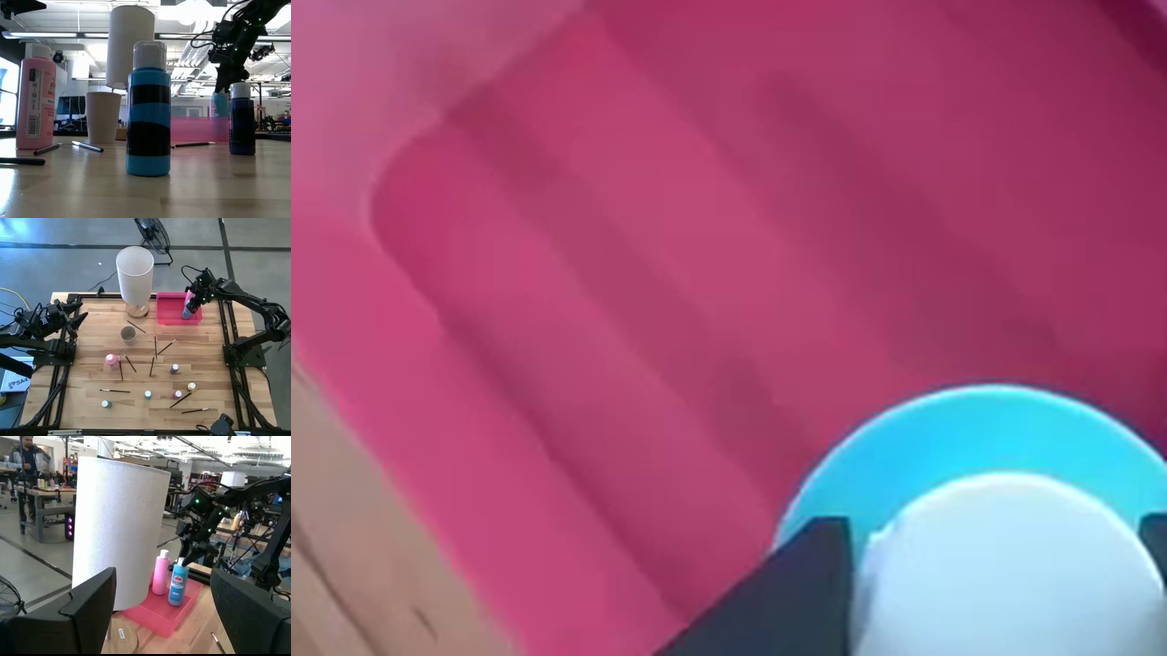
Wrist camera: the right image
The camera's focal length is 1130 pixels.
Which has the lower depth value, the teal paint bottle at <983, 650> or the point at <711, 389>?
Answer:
The teal paint bottle at <983, 650> is closest.
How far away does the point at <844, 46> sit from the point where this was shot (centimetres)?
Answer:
26.6 centimetres or so.
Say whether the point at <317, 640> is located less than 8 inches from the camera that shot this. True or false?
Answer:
False
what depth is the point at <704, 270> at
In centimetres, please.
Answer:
About 26.4 centimetres.
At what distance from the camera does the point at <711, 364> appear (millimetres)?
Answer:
It's about 261 millimetres away.
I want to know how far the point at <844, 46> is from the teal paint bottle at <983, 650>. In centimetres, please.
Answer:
Just about 20.2 centimetres.
